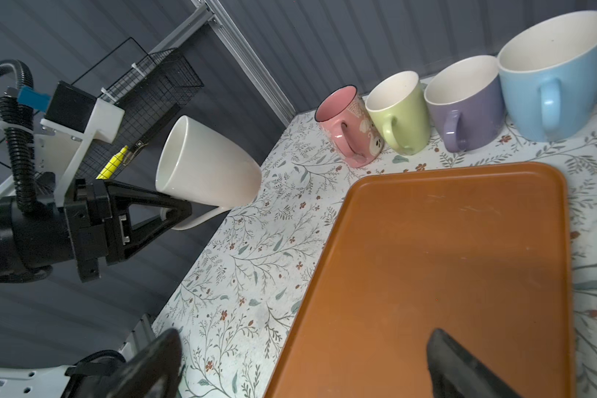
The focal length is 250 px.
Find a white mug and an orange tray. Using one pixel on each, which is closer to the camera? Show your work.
White mug: pixel (205, 165), depth ≈ 25.7 cm
Orange tray: pixel (441, 253), depth ≈ 29.1 cm
Depths: 25.7 < 29.1
Closer to the camera: white mug
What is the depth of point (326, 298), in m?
0.349
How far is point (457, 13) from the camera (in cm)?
44.8
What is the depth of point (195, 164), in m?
0.251
